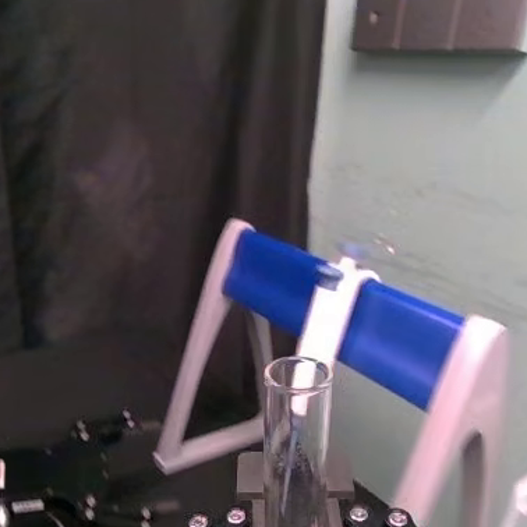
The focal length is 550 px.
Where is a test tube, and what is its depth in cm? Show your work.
Pixel: (293, 411)
Opposite edges: (263, 467), (324, 469)
Apparent span = √((324 - 263)² + (469 - 467)²) = 61 px
True span ≈ 1.6 cm
Depth = focal length · true span / apparent span = 550 · 1.6 / 61 = 14.4 cm
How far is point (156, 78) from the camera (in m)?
0.780
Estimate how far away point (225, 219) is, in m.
0.908
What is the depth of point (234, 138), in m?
0.867
